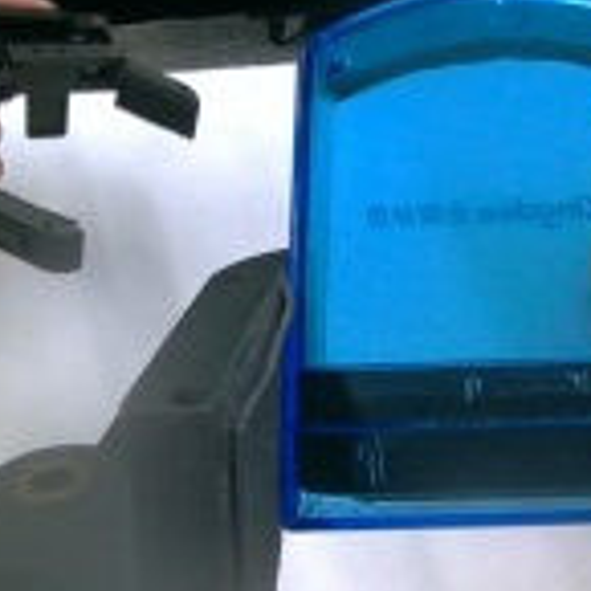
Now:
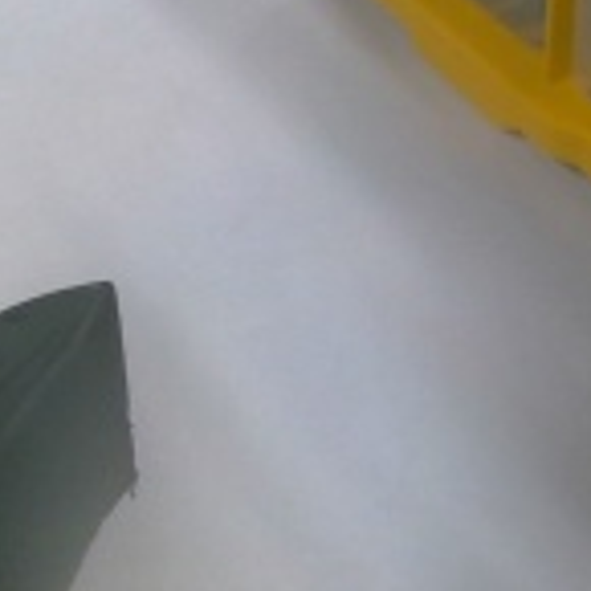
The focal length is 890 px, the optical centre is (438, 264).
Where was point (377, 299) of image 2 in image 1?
[575, 586]
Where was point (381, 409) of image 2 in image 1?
out of view
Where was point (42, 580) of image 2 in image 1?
on the gripper
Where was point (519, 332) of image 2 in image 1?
out of view
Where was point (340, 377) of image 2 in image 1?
out of view
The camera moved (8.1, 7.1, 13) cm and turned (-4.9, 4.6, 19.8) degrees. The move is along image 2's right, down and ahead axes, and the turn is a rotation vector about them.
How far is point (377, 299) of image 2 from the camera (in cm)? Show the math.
Match in image 1: (575, 586)
Lens distortion: small
Without the rotation = (575, 586) rotated by (4.9, -4.6, -19.8) degrees = (586, 450)
Disparity in x = 586 − 377 = 209 px
Pixels from centre = 586 − 438 = 148 px
Depth = (focal length × move right − pixels from centre × move ahead) ÷ disparity = (890 × 8.1 − 148 × 13) ÷ 209 = (7209 − 1924) ÷ 209 = 5285 ÷ 209 = 25.3 cm
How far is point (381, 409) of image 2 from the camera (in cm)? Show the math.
Match in image 1: out of view, so can't triangulate
Depth ≈ 23.1 cm
